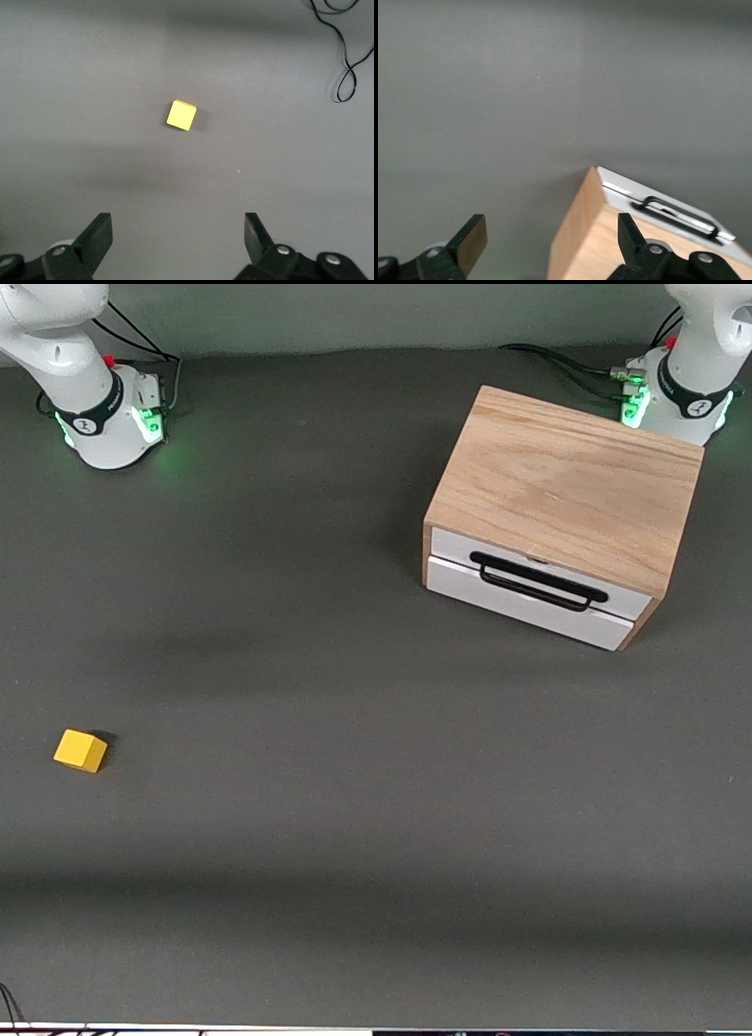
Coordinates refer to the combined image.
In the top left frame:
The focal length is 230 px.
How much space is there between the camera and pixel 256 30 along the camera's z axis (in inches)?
18.92

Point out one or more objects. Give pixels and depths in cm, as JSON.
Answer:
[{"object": "block", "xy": [180, 115], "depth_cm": 47.2}]

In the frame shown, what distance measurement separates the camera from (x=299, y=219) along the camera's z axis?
57.1 cm

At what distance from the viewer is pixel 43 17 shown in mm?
486

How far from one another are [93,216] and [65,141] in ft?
0.671

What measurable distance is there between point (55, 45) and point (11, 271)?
533 mm

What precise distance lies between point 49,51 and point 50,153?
9.44 inches

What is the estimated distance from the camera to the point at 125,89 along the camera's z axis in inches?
20.20

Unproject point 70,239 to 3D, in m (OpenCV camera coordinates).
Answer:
(-0.315, 0.264, 0.600)

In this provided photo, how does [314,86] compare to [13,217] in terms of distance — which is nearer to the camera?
[314,86]

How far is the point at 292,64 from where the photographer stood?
1.616ft

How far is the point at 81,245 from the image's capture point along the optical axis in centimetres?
11.4

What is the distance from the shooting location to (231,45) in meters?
0.488

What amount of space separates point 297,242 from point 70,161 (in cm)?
61.5

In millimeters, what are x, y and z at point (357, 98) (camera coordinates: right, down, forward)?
(380, -96, 504)

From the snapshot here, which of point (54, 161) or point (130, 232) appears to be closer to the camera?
point (54, 161)

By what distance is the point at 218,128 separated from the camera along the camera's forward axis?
20.73 inches

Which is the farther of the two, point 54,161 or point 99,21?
point 54,161
